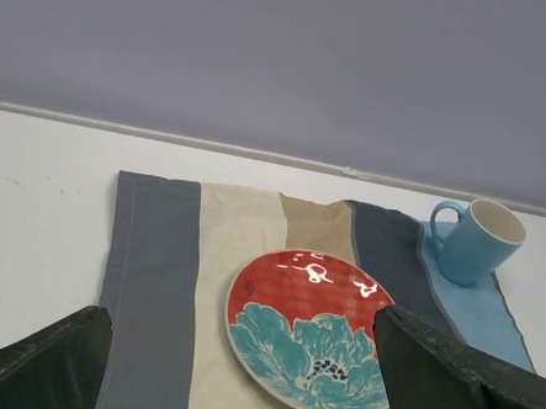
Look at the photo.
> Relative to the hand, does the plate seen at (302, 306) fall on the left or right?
Right
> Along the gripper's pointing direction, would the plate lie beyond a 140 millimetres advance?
Yes
